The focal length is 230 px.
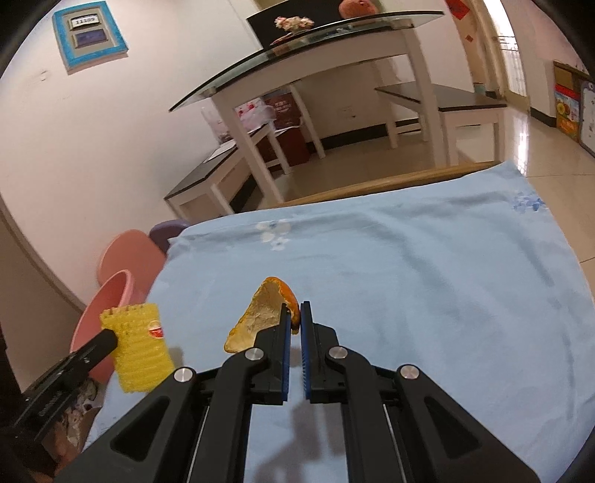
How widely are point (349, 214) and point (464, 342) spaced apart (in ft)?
0.56

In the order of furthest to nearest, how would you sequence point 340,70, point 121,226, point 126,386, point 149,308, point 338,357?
point 340,70, point 121,226, point 149,308, point 126,386, point 338,357

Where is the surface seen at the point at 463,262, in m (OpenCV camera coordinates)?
(0.134, 0.008, 0.148)

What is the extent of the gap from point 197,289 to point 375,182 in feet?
0.85

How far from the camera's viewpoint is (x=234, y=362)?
7.1 cm

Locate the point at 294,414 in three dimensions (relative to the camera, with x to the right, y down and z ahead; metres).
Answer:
(-0.001, 0.109, 0.127)

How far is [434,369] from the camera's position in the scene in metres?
0.11

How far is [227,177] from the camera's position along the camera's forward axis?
4.918 ft

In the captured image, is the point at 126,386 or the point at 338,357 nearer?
the point at 338,357

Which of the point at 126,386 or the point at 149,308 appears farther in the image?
the point at 149,308

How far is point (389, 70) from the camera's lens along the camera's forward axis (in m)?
1.13

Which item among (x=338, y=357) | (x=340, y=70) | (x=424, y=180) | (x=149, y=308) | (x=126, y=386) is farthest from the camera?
(x=340, y=70)

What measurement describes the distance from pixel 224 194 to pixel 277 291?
1.46 meters

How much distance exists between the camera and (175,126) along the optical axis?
1.06 m

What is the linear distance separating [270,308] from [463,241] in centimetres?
16.8

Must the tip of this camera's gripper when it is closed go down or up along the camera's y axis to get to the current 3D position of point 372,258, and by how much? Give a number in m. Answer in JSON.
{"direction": "up", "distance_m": 0.032}

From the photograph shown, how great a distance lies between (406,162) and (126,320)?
146.3cm

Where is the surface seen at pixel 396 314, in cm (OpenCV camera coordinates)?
(7.2, 4.5, 14.9)

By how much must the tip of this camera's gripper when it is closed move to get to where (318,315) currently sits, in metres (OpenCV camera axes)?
(0.017, 0.014, 0.049)

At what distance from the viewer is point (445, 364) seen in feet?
0.35

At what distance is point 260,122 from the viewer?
1339 mm

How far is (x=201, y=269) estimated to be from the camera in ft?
0.96

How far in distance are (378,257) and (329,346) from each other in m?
0.13

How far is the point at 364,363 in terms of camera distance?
0.228ft

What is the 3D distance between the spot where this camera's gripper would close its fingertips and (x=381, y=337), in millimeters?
63

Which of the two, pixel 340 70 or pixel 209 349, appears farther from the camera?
pixel 340 70

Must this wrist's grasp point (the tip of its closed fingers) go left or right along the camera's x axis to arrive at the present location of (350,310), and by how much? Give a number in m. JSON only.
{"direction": "right", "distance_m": 0.041}
